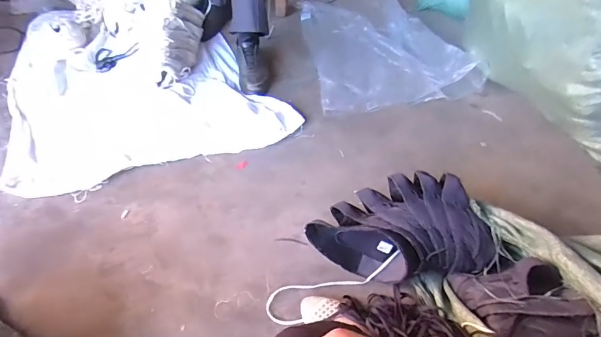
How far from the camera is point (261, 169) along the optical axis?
1048mm

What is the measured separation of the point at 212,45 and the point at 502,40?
101.4cm

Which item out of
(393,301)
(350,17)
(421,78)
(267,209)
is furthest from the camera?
(350,17)

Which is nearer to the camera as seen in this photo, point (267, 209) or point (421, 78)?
point (267, 209)

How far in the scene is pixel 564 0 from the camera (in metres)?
0.945

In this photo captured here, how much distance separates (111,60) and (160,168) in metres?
0.597

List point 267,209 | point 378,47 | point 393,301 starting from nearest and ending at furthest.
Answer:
point 393,301 < point 267,209 < point 378,47

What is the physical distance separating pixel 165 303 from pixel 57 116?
0.763 m

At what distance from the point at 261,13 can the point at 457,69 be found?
2.315 feet

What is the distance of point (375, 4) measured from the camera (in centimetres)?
160.3

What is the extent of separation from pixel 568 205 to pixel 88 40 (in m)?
1.800

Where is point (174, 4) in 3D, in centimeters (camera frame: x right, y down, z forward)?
(-43.6, -56.7, 129.0)

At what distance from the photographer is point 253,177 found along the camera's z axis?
1.027m

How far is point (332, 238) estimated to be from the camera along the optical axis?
850 millimetres

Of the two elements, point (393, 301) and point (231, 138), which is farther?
point (231, 138)

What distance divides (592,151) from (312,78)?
0.883m

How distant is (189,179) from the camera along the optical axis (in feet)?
3.371

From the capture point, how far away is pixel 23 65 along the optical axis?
1.351 meters

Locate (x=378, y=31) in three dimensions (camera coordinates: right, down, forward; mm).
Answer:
(315, -555, 1509)

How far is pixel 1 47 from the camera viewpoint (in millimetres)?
1433

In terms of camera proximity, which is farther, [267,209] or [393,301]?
[267,209]

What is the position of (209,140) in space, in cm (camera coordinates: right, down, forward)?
(-27.2, -8.5, 111.6)

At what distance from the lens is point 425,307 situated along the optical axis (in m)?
0.780
